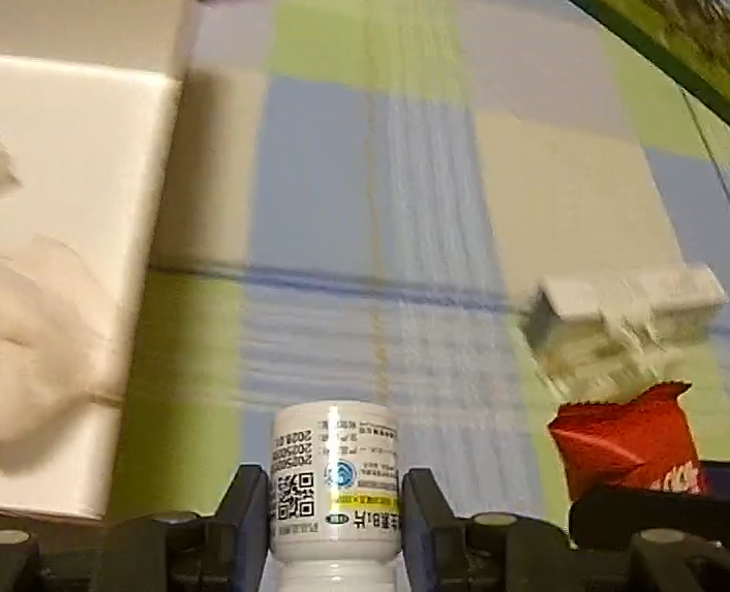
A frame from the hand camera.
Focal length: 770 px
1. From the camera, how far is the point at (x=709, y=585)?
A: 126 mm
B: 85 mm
B
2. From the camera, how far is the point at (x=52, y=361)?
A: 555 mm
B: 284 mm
B
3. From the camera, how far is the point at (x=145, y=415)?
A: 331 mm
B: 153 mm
A
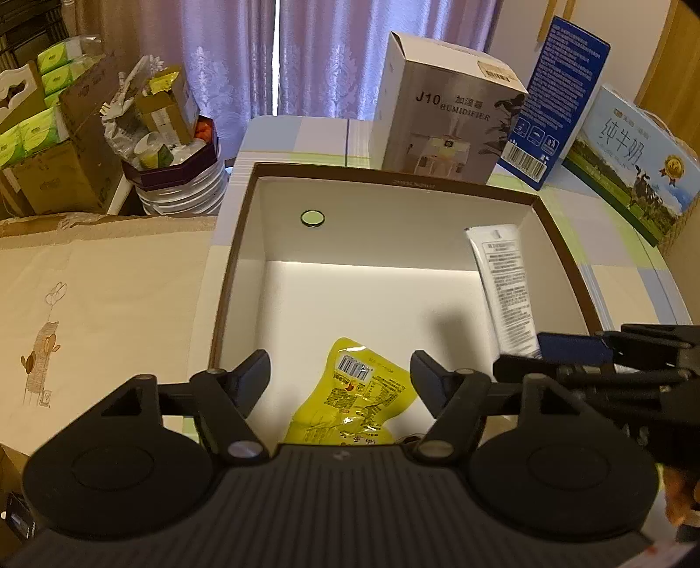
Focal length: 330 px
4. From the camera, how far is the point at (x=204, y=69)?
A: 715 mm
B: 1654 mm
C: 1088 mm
C
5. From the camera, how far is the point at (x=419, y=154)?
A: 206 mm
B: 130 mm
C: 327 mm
C
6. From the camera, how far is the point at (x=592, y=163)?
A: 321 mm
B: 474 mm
B
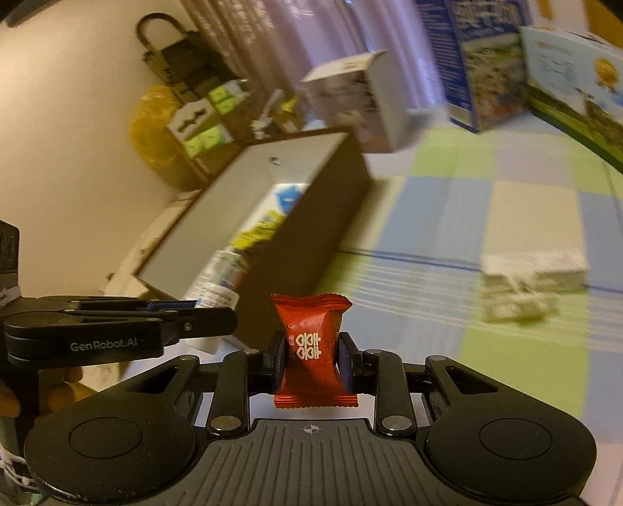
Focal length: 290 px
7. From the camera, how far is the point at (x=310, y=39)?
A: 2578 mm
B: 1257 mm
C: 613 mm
B
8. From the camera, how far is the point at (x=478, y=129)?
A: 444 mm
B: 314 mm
A
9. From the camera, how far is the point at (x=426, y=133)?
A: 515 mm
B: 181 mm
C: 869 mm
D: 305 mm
A
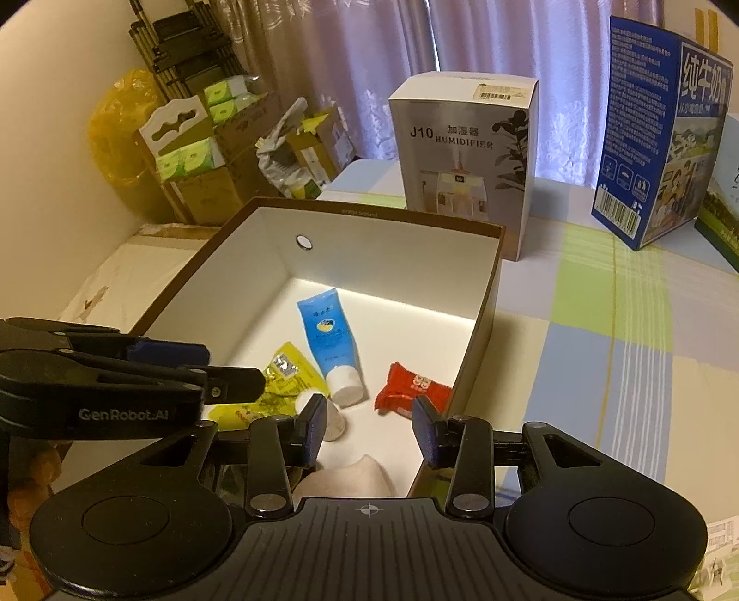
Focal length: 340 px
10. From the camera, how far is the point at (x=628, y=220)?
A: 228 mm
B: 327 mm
B
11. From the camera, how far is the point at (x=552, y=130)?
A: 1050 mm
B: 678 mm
A
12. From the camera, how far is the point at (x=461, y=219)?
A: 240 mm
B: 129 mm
A
